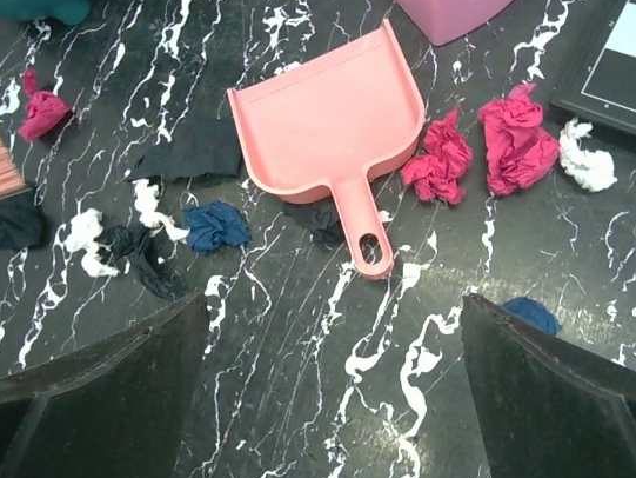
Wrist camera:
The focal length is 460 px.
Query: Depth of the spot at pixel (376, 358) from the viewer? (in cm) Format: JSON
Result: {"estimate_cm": 33.1}
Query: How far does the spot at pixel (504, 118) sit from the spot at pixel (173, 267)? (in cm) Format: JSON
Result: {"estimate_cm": 28.1}
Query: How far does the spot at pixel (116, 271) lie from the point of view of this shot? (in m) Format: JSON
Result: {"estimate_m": 0.395}
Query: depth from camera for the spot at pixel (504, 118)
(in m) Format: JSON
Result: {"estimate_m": 0.291}
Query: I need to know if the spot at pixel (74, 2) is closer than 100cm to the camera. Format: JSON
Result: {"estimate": true}
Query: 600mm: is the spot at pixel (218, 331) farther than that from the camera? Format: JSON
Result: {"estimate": false}
